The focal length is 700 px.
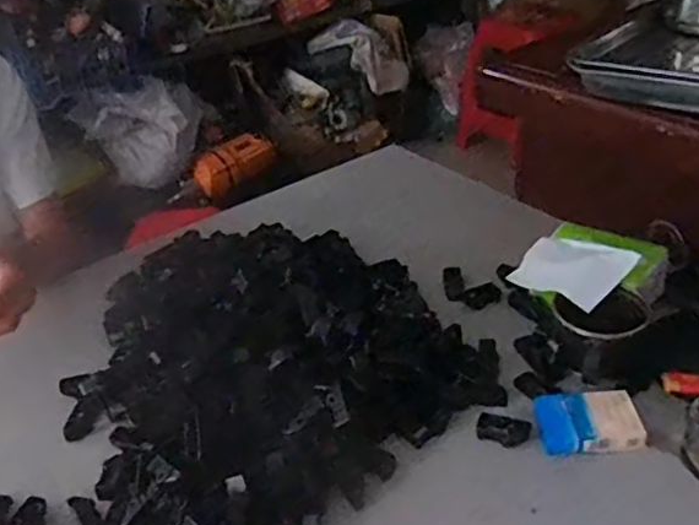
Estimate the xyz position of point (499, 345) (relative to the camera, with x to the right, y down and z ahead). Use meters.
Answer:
(0.168, 0.093, 0.784)

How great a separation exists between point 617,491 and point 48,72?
1592 millimetres

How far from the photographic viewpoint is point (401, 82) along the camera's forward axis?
7.497ft

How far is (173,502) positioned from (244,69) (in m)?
1.674

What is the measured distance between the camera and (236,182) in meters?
1.956

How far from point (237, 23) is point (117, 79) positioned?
44.2cm

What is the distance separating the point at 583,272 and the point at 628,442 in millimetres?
190

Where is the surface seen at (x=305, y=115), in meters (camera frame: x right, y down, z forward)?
(-0.135, -0.454, 2.164)

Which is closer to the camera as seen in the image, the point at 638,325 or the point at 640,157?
the point at 638,325

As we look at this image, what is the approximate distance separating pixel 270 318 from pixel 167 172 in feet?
4.155

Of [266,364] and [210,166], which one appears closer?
[266,364]

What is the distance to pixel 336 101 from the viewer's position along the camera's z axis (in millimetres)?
2210

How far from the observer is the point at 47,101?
5.567 ft

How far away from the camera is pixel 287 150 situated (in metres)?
2.154

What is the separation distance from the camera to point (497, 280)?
0.867 metres

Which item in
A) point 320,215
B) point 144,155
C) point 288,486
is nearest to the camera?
point 288,486

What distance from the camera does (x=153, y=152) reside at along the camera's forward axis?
1.851 metres

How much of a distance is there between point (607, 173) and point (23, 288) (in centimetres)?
69.9

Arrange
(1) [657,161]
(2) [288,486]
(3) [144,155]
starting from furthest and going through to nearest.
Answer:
(3) [144,155] > (1) [657,161] > (2) [288,486]

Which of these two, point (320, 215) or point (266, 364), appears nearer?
point (266, 364)

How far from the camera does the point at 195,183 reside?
75.15 inches

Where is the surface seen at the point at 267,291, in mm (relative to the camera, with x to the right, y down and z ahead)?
(-87, 31, 741)

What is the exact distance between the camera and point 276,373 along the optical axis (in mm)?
669
